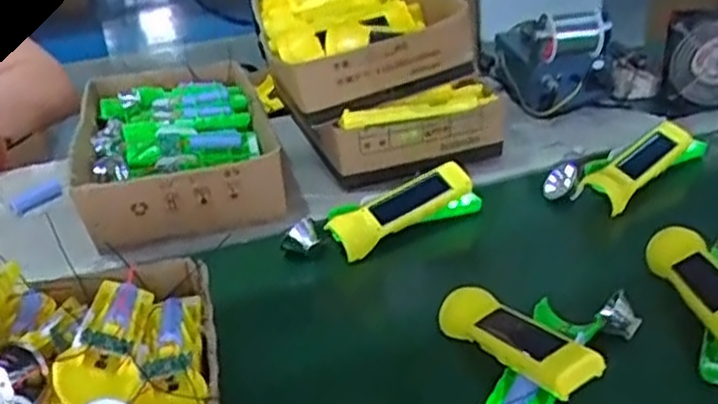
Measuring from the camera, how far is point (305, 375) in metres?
0.714

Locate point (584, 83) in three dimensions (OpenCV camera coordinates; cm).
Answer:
(29.8, -15.6, 99.8)

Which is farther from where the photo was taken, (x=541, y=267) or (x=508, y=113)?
(x=508, y=113)

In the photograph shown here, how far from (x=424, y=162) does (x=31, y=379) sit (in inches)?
20.70

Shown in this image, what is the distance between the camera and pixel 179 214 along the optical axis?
80.9cm

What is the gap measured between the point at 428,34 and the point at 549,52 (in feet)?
0.674

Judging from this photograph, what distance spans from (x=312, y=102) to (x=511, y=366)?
415 millimetres

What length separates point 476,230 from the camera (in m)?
0.850

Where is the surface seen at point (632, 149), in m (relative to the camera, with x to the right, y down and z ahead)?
(0.356, -0.068, 0.984)

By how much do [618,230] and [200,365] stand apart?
480mm

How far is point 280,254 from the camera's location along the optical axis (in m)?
0.783

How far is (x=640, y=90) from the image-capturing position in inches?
40.42

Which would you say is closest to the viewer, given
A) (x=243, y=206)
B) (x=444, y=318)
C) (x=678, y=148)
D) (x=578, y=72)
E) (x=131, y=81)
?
(x=444, y=318)

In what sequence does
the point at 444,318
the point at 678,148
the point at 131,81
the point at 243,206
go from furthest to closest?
1. the point at 131,81
2. the point at 678,148
3. the point at 243,206
4. the point at 444,318

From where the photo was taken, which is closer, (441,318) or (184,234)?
(441,318)

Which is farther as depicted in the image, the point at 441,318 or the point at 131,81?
the point at 131,81

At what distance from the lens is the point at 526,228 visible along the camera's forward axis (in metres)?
0.844

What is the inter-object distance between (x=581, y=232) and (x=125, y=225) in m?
0.483

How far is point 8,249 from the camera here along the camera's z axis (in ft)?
2.861

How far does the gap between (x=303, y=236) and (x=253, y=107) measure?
29.4 centimetres

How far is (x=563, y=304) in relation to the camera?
84.0cm

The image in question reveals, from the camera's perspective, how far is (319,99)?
0.860m

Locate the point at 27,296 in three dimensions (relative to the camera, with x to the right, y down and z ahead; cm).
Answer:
(-25.6, 7.2, 58.7)
